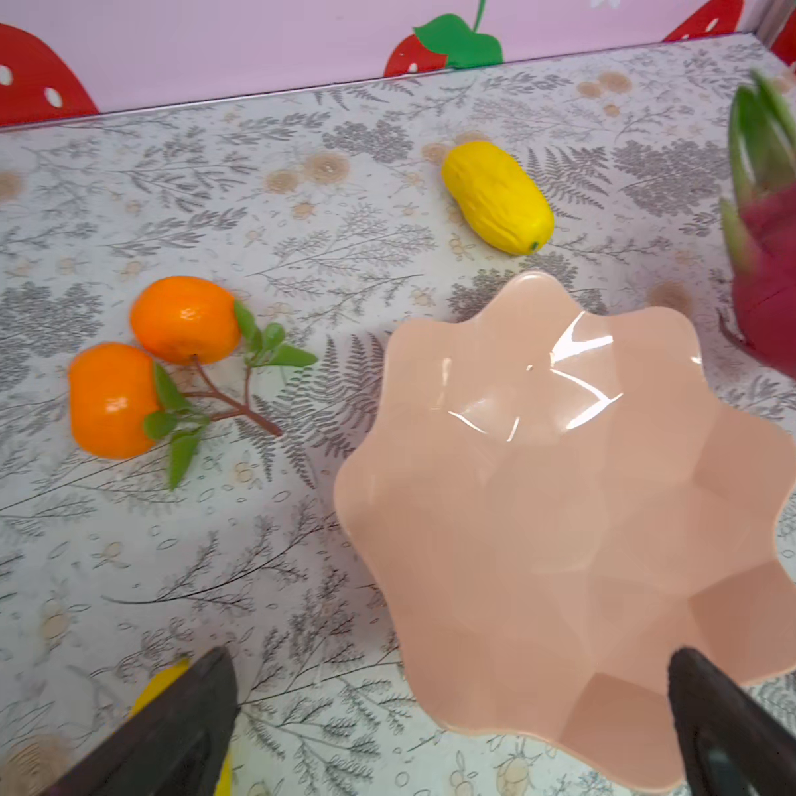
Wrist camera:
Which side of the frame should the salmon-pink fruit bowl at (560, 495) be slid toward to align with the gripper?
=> Left.
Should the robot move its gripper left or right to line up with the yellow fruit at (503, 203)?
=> Right.
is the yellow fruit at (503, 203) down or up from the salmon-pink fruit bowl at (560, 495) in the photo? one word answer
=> Up.
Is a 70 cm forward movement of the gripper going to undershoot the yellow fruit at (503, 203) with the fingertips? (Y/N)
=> N.
